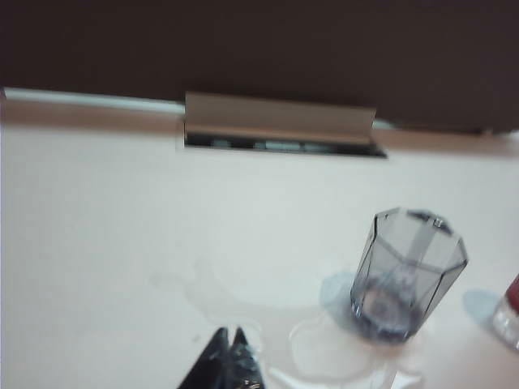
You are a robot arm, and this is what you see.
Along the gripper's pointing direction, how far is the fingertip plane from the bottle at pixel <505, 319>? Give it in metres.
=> 0.222 metres
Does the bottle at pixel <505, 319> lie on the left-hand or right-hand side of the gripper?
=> Right
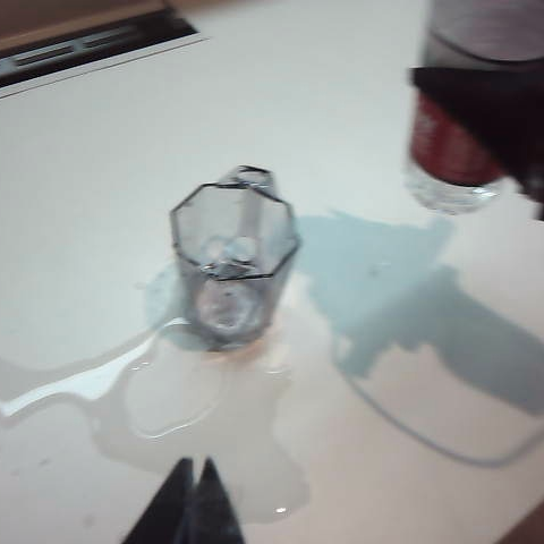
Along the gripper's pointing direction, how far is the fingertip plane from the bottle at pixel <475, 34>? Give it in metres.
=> 0.207 metres
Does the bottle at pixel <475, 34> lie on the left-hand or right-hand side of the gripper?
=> Right
